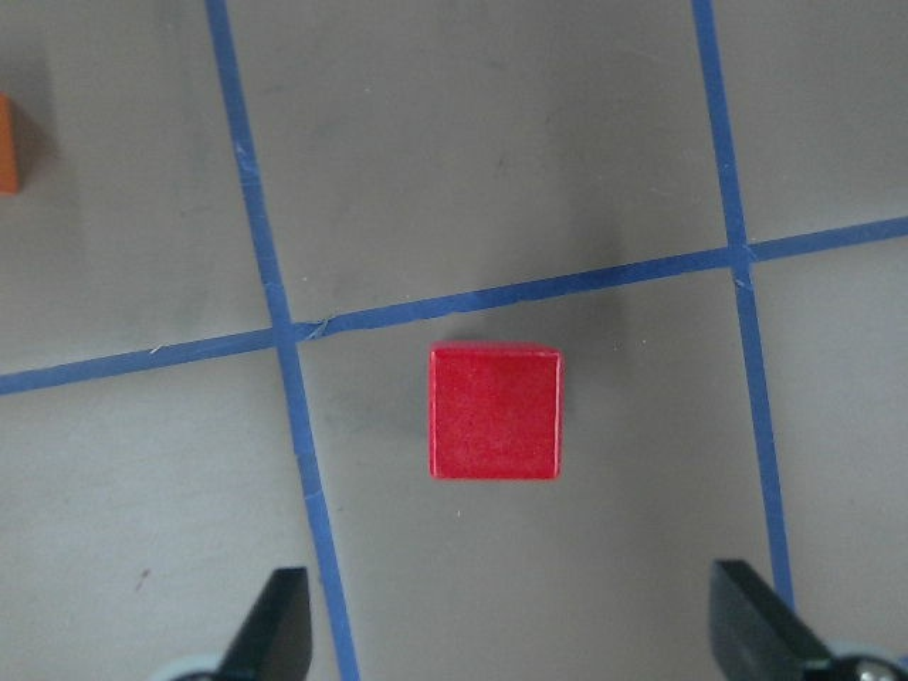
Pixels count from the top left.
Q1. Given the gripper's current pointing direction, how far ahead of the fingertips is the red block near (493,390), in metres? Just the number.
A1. 0.089

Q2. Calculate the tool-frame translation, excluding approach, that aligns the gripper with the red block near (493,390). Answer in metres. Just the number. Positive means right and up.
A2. 0.001, 0.029

